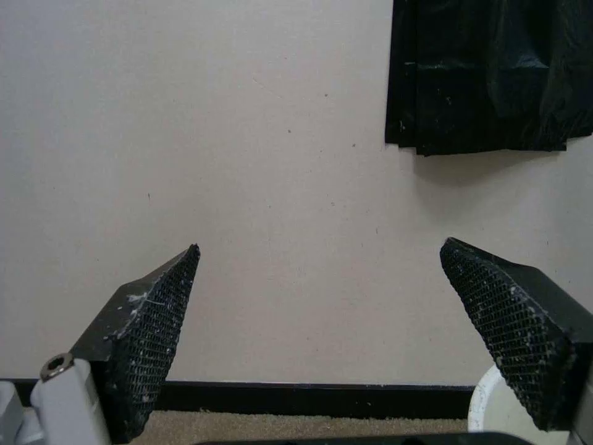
Q1. Say whether the spot at pixel (317, 99) is located less than 80 centimetres from the camera that shot this.
Options: No | Yes
A1. Yes

Q2. How far is the spot at pixel (57, 120) from where the picture was taken?
Options: 100.0 centimetres | 52.9 centimetres | 356.9 centimetres | 188.9 centimetres
A2. 52.9 centimetres

Q3. What distance separates the spot at pixel (57, 120) from the spot at pixel (275, 270)?
Options: 96.4 centimetres | 20.0 centimetres | 9.1 centimetres | 44.0 centimetres
A3. 44.0 centimetres

Q4. How far off is the spot at pixel (569, 141) from whoever took this picture?
Options: 83.2 centimetres | 149.0 centimetres | 46.5 centimetres | 26.0 centimetres
A4. 46.5 centimetres

Q5. distance camera the spot at pixel (275, 270)
Options: 96.9 centimetres | 55.2 centimetres | 170.0 centimetres | 298.1 centimetres
A5. 55.2 centimetres

